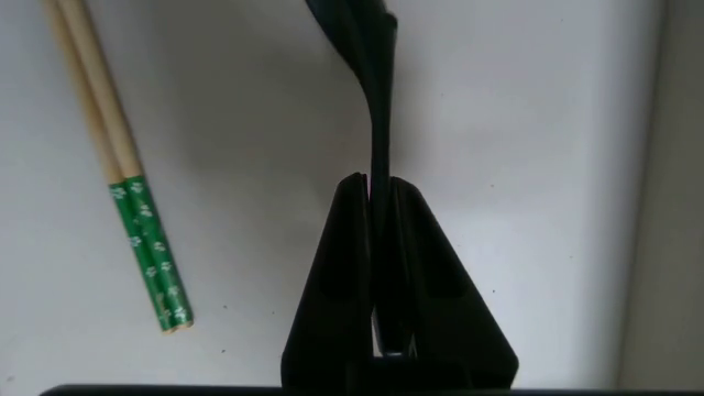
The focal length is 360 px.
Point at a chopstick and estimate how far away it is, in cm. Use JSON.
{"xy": [106, 122], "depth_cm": 15.0}
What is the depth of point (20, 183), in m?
0.154
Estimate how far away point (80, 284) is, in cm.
16.8
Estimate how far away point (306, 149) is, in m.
0.163
